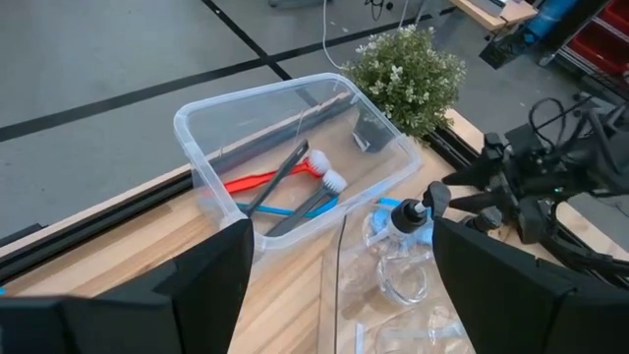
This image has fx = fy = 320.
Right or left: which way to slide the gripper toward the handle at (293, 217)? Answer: left
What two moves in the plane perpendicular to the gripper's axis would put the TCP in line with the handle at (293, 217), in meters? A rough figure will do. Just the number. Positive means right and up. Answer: [-0.04, -0.15]
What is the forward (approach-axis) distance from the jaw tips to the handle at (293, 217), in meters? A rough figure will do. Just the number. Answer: 0.31
